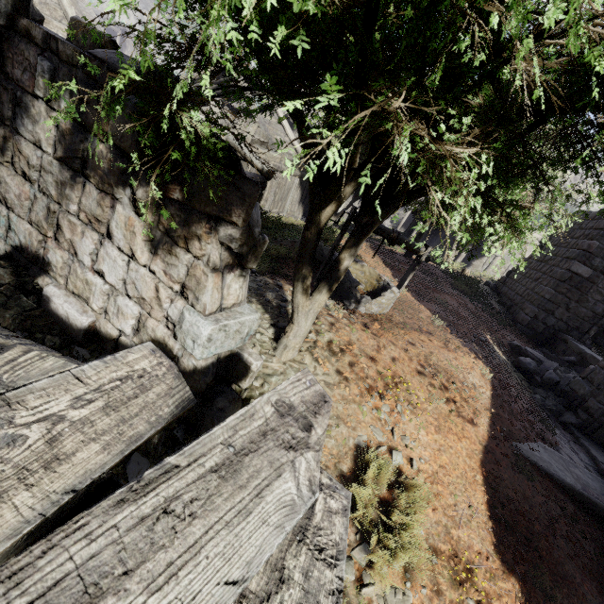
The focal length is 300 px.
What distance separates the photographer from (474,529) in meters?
3.65

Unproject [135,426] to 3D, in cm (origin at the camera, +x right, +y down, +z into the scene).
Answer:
(-73, 55, 133)

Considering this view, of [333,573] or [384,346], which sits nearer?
[333,573]

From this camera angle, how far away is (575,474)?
5.24 metres

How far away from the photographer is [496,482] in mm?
4305

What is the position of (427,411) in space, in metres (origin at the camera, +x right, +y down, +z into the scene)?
(2.01, 1.77, 4.85)

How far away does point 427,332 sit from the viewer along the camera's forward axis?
7230mm

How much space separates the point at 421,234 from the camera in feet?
46.6

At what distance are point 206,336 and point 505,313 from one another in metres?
14.3

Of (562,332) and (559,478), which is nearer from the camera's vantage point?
(559,478)

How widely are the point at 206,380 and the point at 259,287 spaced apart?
10.0 ft

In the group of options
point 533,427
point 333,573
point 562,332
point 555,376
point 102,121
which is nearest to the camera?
point 333,573

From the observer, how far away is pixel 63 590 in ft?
2.50

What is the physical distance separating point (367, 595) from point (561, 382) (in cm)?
876

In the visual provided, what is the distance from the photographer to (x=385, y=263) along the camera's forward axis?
39.1 feet

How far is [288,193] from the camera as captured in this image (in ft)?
60.4

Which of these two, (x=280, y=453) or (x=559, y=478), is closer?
(x=280, y=453)

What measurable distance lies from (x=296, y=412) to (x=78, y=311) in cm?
298

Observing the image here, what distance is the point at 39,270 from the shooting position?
11.2 ft

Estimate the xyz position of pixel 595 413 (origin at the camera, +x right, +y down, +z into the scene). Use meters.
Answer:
(6.83, 2.60, 7.02)

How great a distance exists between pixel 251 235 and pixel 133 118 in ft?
3.83

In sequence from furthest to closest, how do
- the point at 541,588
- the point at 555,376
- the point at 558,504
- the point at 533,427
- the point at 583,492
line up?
the point at 555,376, the point at 533,427, the point at 583,492, the point at 558,504, the point at 541,588

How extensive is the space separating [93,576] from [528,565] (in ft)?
15.9
